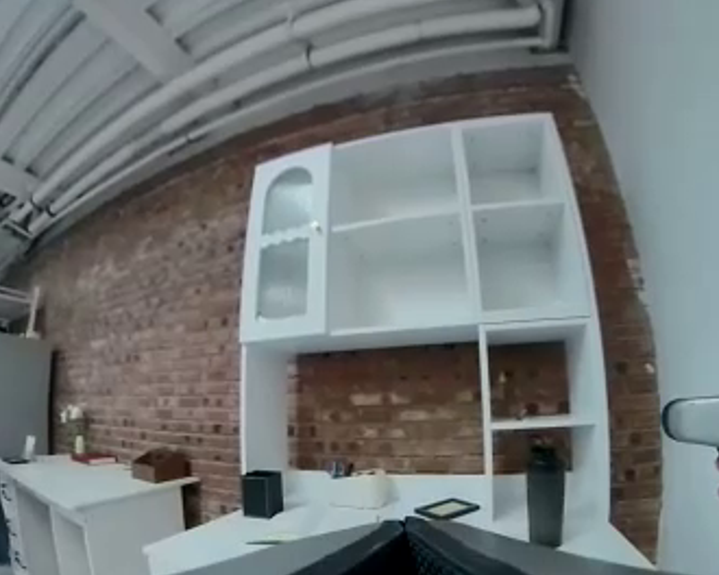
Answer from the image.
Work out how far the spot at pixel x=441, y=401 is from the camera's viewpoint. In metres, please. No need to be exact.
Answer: around 1.01 m
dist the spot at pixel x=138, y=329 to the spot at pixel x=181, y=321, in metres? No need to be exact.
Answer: around 0.37 m
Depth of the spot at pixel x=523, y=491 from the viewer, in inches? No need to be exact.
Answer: around 30 in
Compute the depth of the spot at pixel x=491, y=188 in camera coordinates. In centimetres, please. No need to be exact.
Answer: around 112 cm
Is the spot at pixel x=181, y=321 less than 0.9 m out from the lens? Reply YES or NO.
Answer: NO
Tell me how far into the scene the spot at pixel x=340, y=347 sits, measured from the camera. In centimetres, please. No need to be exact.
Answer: around 107 cm
